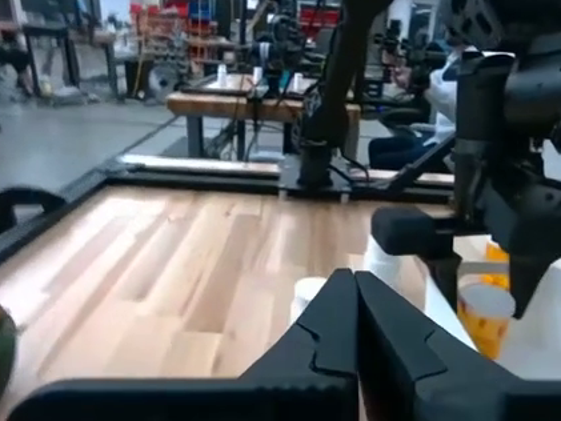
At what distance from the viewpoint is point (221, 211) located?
0.705 metres

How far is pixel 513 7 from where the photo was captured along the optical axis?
0.289 m

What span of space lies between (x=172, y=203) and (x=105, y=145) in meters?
3.565

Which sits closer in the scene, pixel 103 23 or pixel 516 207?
pixel 516 207

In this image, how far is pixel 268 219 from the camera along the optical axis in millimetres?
681

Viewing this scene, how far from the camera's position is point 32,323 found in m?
0.438

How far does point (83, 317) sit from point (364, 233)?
38.5 cm

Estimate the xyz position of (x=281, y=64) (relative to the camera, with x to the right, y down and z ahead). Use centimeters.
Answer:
(0.9, -59.4, 177.6)

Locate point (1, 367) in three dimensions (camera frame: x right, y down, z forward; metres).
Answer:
(-0.195, 0.110, 0.317)

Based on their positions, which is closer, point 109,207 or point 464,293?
point 464,293

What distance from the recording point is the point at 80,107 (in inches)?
208.96

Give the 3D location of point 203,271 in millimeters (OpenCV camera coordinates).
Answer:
(-93, 74, 535)

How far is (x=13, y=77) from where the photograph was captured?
4862 mm

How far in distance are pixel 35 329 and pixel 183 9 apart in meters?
4.669

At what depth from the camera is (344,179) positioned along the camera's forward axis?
788mm

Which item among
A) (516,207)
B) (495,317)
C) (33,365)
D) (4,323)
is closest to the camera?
(516,207)

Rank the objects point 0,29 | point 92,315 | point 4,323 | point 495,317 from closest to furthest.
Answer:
point 4,323 → point 495,317 → point 92,315 → point 0,29

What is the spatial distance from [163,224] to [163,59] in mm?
4514

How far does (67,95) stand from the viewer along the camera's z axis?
5.009m

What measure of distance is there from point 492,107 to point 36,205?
1.998 feet

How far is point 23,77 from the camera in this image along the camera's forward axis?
4719mm

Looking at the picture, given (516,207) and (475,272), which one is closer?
(516,207)
